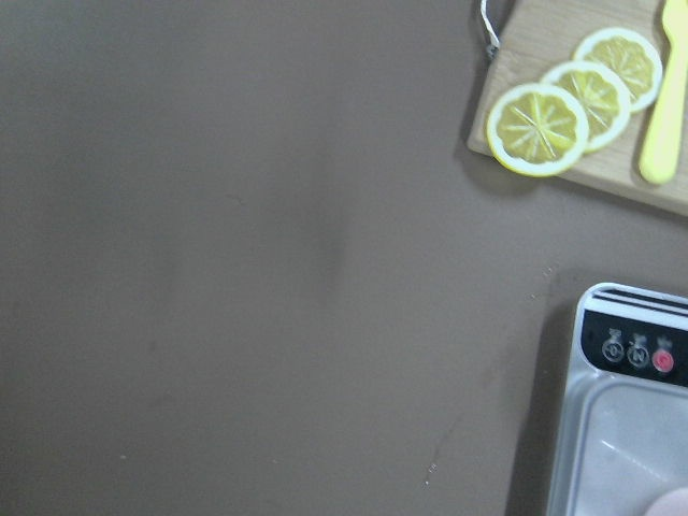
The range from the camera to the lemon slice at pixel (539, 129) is 29 cm.
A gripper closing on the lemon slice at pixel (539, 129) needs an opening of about 6 cm.
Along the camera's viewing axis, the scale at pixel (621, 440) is 26 cm out.
